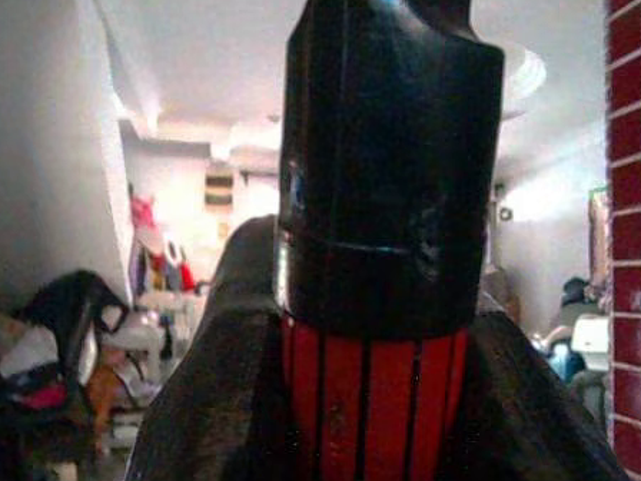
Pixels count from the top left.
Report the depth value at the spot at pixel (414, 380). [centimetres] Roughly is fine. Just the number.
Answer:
6
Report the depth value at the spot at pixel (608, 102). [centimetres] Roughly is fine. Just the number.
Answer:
60
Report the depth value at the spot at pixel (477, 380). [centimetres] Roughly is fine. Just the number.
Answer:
6
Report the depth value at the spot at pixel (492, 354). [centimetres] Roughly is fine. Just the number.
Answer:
7
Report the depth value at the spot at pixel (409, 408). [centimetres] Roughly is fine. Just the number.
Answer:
6
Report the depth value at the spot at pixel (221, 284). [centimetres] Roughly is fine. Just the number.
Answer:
8
